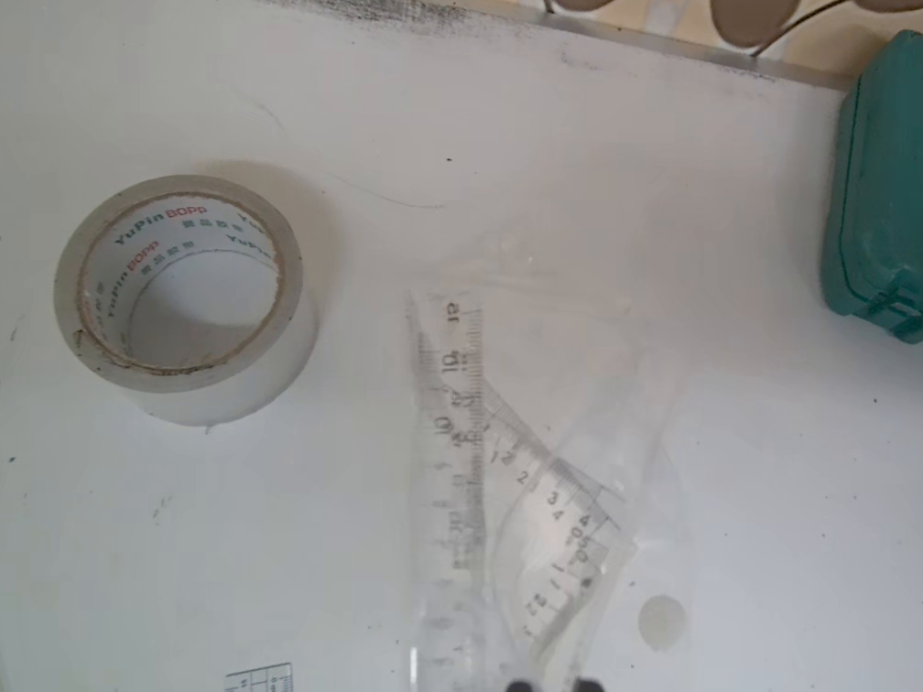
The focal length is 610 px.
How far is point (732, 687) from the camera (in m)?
0.299
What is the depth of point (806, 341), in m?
0.376
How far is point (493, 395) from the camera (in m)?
0.323
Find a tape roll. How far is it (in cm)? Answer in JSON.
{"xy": [200, 336], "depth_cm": 30.1}
